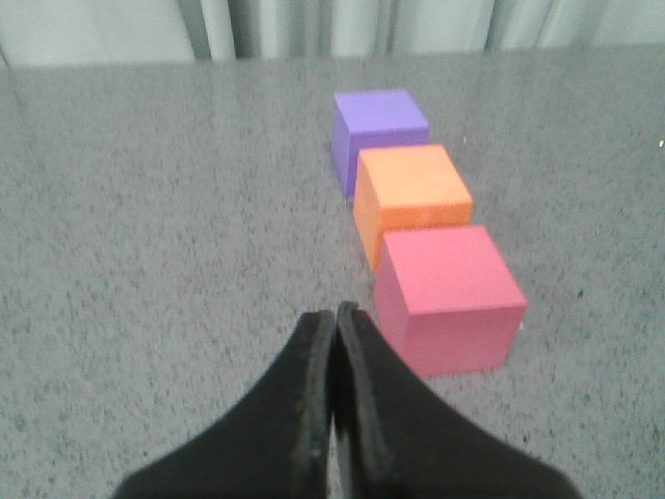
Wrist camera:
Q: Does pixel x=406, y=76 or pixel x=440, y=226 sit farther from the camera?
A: pixel x=406, y=76
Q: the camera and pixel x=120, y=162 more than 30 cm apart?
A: yes
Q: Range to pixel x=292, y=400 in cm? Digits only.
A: 7.8
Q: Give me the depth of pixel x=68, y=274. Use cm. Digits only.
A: 33.0
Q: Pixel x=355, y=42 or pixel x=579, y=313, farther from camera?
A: pixel x=355, y=42
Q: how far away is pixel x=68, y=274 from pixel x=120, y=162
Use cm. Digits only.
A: 12.6
